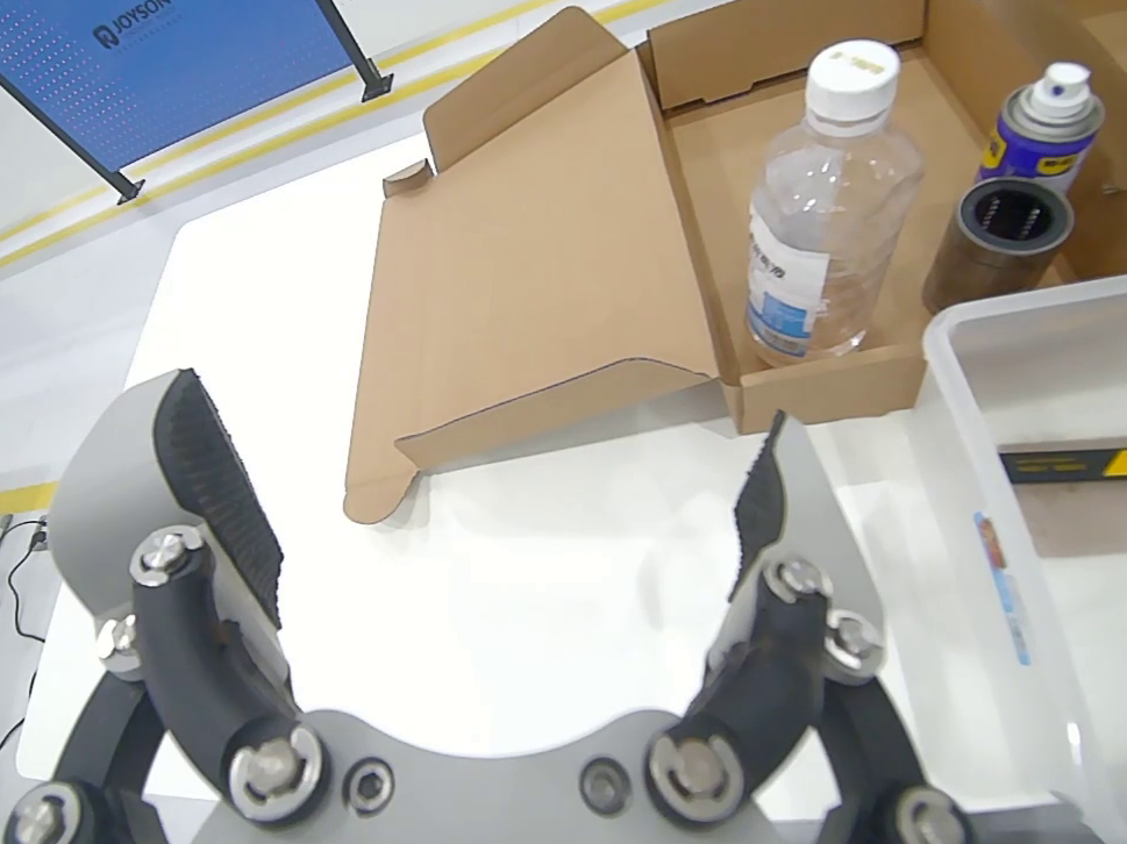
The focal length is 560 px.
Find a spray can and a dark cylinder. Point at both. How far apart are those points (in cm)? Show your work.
Spray can: pixel (1046, 131), depth ≈ 25.0 cm
Dark cylinder: pixel (999, 254), depth ≈ 25.7 cm
Offset in the image plane ≈ 6.3 cm
Depth offset = 25.7 − 25.0 = 0.7 cm
Straight-line distance = √(offset in the image plane² + depth offset²) = √(6.3² + 0.7²) = 6.3 cm
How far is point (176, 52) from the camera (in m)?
2.238
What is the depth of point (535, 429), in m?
0.320
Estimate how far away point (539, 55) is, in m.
0.449
